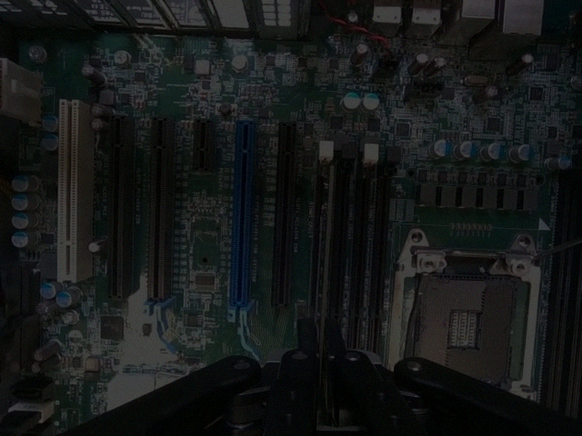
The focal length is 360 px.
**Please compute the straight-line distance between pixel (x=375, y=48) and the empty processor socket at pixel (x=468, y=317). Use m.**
0.145 m.

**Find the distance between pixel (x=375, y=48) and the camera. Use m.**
0.176 m.

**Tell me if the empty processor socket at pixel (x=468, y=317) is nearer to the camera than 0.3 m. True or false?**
True.

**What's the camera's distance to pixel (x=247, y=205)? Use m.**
0.174 m.

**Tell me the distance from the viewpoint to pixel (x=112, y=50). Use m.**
0.177 m.

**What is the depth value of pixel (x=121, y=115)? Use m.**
0.170 m.

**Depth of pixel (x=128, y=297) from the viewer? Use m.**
0.185 m.

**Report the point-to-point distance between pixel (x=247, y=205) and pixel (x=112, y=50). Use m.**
0.104 m.

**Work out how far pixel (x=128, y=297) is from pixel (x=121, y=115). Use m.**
0.092 m.

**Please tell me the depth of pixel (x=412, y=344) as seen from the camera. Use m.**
0.184 m.

